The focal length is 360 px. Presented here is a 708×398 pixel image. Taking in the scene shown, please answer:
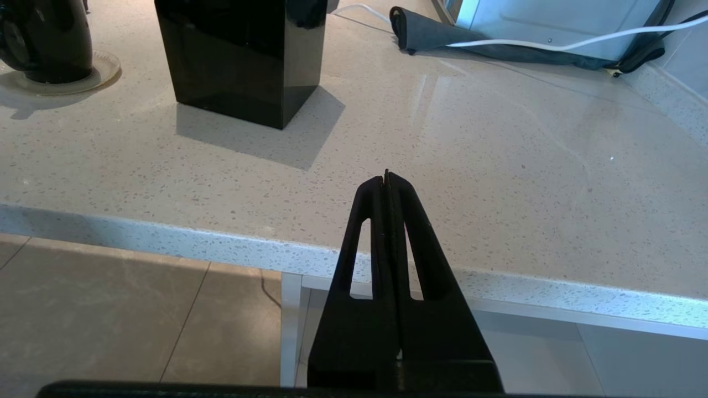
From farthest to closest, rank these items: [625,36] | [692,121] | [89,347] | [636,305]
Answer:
[89,347], [625,36], [692,121], [636,305]

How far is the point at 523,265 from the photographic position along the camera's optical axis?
30.7 centimetres

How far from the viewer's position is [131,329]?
107.5cm

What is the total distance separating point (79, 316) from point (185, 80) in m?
1.076

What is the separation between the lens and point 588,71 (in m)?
0.677

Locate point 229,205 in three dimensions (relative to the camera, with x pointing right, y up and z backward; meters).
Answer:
(-0.107, -0.003, -0.302)

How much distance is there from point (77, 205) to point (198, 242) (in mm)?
98

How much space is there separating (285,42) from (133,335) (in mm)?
1102

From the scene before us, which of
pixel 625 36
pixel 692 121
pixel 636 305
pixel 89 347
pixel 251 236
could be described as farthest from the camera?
pixel 89 347

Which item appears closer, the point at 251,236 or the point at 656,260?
the point at 251,236

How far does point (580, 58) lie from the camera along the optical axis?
26.44 inches

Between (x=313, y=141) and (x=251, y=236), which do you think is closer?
(x=251, y=236)

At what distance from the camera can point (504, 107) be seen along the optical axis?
0.512 m

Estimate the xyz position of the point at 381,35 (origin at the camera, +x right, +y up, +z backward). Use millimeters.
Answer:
(47, 302, -643)

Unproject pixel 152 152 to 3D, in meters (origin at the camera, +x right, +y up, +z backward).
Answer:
(-0.191, 0.047, -0.334)

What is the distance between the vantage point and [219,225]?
286 millimetres

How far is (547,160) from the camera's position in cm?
43.0

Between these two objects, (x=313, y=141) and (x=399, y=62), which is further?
(x=399, y=62)

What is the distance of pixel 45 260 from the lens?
117.8 centimetres

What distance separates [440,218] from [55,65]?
1.395ft

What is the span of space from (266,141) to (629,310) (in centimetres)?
38.1

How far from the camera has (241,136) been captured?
1.218 feet

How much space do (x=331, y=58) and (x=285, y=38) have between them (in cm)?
23.5
